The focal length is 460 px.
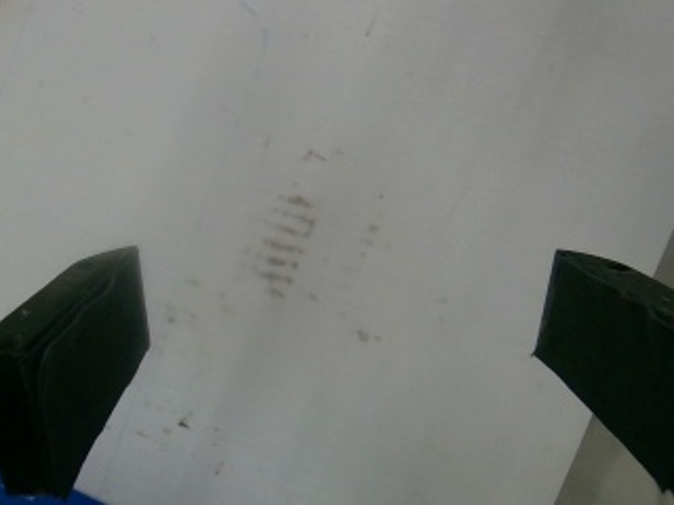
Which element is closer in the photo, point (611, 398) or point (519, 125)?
point (611, 398)

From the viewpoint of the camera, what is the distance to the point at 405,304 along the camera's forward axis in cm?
31.7

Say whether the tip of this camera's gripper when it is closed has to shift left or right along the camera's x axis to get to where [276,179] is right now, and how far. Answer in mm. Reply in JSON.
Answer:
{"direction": "left", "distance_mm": 43}

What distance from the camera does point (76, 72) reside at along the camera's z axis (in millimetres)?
315

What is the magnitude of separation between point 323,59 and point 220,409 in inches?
10.07

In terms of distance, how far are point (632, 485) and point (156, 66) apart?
54.1cm

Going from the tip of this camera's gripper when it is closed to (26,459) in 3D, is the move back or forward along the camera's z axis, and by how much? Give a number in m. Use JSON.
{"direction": "back", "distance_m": 0.052}

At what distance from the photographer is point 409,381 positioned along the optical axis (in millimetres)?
318

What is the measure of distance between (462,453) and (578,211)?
0.18 metres

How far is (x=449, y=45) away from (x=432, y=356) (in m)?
0.21

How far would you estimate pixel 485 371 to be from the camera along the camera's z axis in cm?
31.8

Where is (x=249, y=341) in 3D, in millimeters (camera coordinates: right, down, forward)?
(-62, 63, 316)

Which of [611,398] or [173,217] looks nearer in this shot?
[611,398]

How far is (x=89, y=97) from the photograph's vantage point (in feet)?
1.03

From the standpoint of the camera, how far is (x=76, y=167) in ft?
1.03

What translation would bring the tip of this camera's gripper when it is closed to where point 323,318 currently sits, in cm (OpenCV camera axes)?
(-1.0, 3.9, 20.4)

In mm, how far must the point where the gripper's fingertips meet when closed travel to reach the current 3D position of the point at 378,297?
207

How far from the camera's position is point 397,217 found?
1.041 ft

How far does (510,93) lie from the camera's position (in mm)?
318

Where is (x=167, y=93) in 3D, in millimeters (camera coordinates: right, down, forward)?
(-121, -114, 316)

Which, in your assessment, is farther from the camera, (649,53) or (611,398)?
(649,53)

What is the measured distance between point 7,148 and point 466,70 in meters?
0.34

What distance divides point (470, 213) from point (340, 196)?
0.292 feet

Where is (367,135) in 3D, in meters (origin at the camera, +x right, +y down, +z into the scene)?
(0.020, -0.080, 0.317)

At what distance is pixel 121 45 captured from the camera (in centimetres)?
31.5
